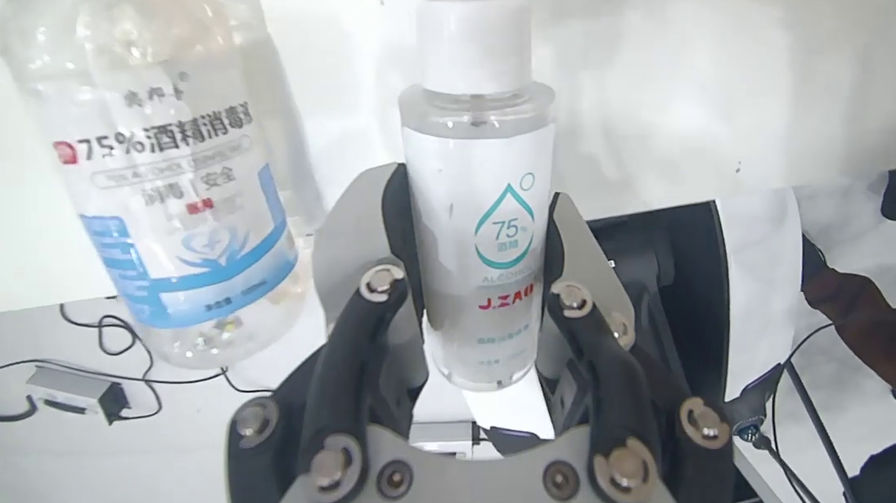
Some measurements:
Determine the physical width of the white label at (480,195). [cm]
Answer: 3.5 centimeters
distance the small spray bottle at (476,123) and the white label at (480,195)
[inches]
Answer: 0.7 inches
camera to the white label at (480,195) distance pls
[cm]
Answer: 9.8 centimeters
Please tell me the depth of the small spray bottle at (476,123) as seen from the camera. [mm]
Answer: 92 millimeters
